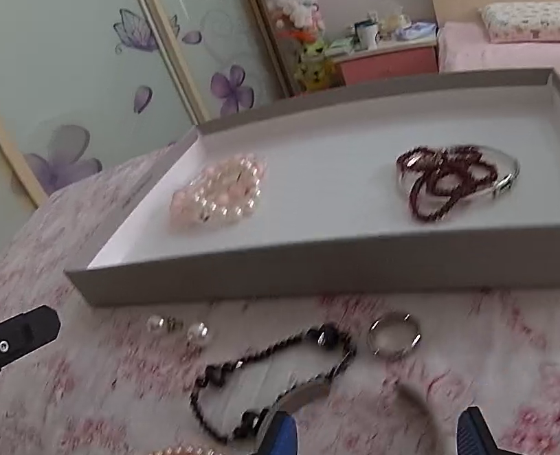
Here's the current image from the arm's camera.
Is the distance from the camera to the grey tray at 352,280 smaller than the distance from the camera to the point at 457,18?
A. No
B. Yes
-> B
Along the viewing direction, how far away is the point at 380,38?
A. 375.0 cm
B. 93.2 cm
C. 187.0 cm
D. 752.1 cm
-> C
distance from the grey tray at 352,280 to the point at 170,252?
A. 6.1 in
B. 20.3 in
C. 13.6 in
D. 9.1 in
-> A
